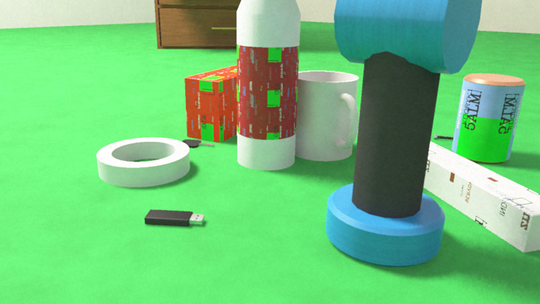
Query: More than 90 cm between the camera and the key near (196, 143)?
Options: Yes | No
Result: No
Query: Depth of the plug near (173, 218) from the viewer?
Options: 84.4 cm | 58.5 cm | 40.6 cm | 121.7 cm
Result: 40.6 cm
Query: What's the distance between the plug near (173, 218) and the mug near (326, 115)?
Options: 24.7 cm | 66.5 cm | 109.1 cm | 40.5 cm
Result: 24.7 cm
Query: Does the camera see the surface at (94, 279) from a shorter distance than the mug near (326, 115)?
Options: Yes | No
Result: Yes
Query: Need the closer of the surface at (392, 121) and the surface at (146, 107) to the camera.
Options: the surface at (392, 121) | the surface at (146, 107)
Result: the surface at (392, 121)
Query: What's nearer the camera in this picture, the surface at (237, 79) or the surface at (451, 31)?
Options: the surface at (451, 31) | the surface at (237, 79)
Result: the surface at (451, 31)
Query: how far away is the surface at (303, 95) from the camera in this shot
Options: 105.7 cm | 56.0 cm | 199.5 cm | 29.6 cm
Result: 56.0 cm
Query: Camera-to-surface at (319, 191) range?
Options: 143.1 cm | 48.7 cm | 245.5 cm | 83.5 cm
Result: 48.7 cm
